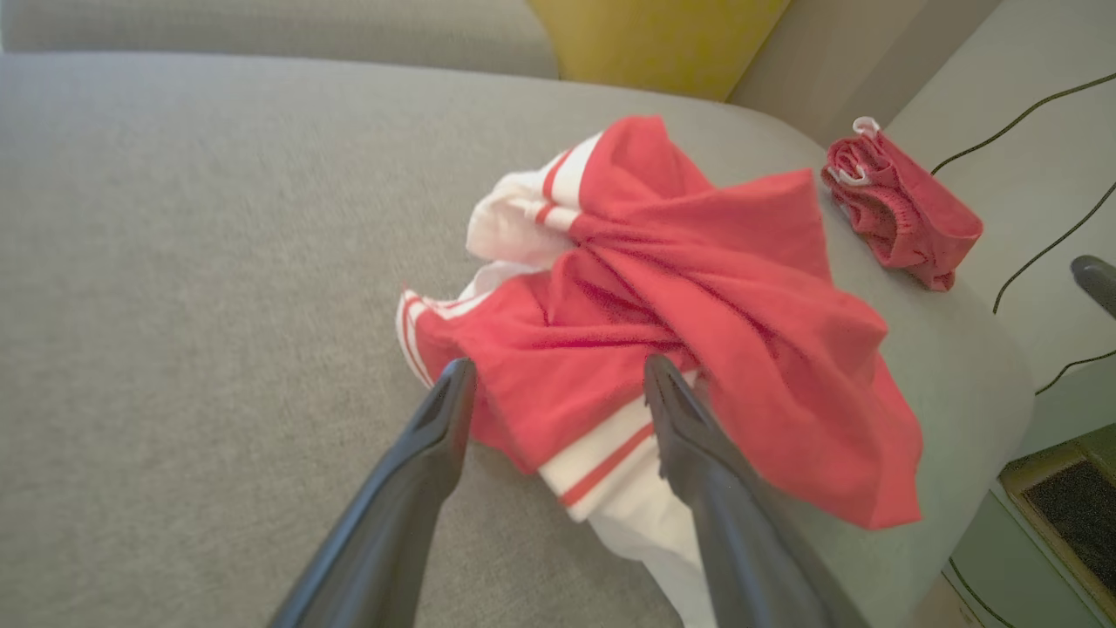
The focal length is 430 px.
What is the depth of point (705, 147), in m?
0.395
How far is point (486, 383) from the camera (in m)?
0.115
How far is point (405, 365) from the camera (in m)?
0.170
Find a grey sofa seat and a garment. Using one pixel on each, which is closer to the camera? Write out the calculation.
Grey sofa seat: pixel (238, 193), depth ≈ 19.0 cm
Garment: pixel (920, 229), depth ≈ 34.7 cm
Depths: 19.0 < 34.7
Closer: grey sofa seat
